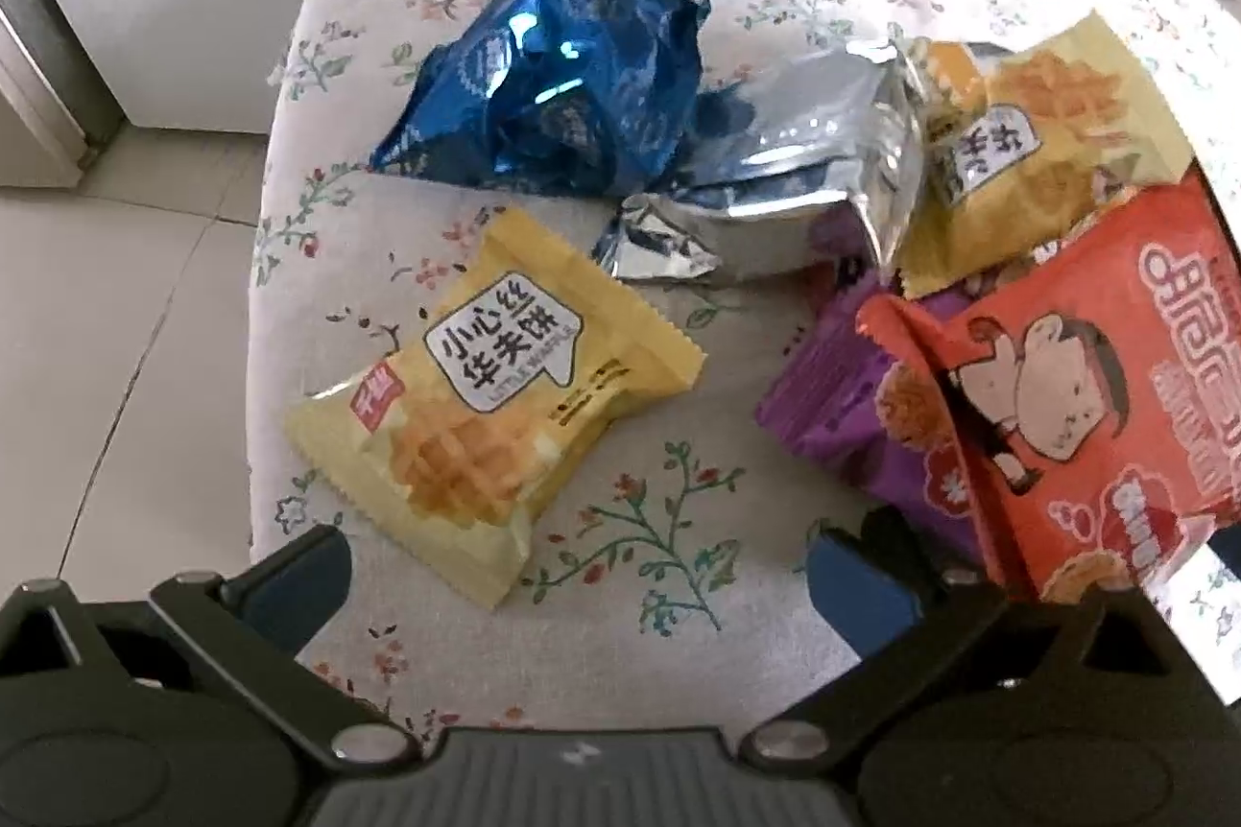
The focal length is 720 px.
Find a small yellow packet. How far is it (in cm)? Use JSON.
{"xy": [457, 437], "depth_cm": 15.6}
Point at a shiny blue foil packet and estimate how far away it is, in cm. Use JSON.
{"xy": [569, 85], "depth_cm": 16.8}
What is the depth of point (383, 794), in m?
0.052
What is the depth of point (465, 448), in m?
0.156
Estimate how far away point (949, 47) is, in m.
0.187
